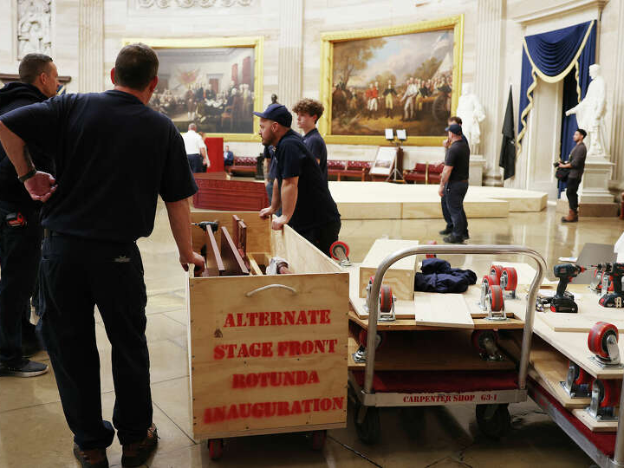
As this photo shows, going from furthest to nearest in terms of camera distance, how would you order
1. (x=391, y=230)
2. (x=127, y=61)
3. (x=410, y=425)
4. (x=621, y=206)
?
(x=621, y=206), (x=391, y=230), (x=410, y=425), (x=127, y=61)

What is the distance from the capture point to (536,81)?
15.9 meters

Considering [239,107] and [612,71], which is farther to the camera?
[239,107]

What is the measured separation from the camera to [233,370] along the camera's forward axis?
9.02 ft

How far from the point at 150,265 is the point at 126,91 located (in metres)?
5.16

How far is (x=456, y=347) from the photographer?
3.51 meters

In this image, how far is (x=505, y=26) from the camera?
16.9 m

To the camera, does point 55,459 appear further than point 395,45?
No

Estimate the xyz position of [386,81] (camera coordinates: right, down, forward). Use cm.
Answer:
(237, -481, 1982)

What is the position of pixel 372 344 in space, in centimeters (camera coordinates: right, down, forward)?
(29, 52, 296)

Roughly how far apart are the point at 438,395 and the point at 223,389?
1036 mm

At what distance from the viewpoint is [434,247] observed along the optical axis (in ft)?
9.31

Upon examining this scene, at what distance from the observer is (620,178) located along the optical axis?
1313 centimetres

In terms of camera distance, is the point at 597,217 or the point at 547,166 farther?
the point at 547,166

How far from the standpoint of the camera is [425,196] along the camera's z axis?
13.4 meters

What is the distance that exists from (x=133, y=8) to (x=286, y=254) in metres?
20.9

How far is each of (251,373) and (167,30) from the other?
21.9 metres

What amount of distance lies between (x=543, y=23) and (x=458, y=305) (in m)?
14.5

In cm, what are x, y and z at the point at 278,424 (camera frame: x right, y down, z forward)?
(-15, 86, 283)

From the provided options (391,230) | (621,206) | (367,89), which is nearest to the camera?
(391,230)

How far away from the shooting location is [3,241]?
3.82 m

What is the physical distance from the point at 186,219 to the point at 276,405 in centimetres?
92

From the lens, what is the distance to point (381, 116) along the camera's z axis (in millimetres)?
20052
